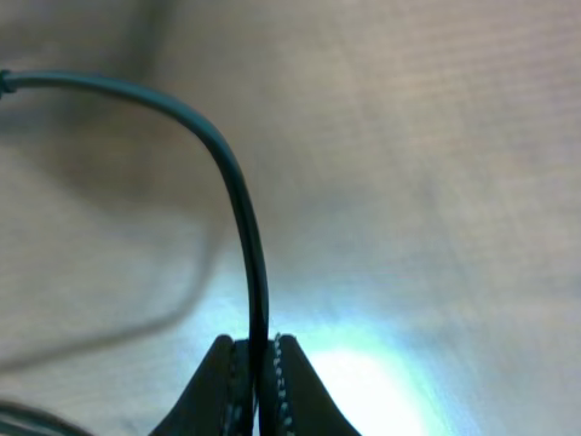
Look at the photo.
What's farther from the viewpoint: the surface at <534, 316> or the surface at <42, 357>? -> surface at <534, 316>
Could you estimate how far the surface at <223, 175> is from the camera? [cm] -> 16
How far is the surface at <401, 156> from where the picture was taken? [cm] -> 18
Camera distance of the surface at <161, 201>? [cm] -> 16
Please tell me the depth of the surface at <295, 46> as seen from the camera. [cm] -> 16
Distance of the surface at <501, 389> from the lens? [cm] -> 20
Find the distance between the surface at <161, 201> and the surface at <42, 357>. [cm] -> 9
